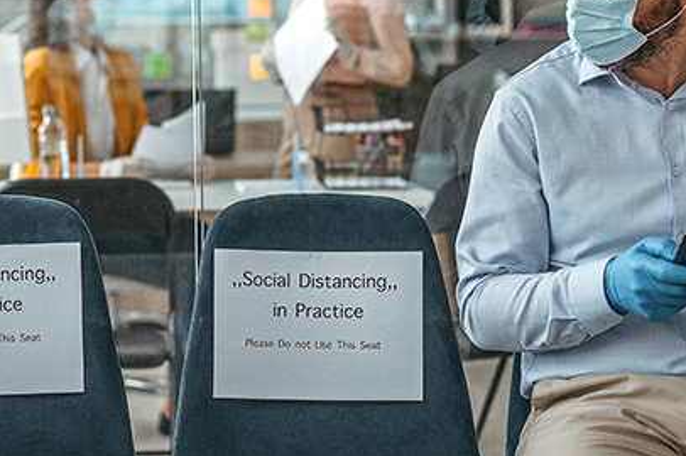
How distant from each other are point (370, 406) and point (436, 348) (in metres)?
0.14

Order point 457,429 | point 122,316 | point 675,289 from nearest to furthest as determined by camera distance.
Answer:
point 675,289 < point 457,429 < point 122,316

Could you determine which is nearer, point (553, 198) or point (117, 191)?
point (553, 198)

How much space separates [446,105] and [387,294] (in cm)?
73

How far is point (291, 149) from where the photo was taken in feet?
9.73

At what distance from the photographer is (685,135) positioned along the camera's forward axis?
86.8 inches

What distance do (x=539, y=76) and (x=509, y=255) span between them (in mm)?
290

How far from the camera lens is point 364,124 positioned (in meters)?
2.99

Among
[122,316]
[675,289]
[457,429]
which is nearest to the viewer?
[675,289]

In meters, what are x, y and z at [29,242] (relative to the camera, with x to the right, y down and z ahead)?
(-0.52, 0.02, 2.33)

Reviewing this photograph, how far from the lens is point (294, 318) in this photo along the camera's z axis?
92.6 inches

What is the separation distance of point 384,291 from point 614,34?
0.55m

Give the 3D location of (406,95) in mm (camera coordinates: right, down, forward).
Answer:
(130, -277, 3003)

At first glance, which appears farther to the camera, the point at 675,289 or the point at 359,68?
the point at 359,68

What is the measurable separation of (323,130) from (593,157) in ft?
2.99

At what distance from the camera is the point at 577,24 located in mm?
2184

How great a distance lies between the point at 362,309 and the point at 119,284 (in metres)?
0.68

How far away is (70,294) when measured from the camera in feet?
7.61

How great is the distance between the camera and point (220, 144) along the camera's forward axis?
9.79 ft

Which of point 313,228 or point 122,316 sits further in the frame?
point 122,316

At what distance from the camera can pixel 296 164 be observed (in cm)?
295

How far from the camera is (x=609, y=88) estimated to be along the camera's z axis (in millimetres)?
2238

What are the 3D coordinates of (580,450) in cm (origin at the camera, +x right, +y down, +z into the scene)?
(33, 31, 206)
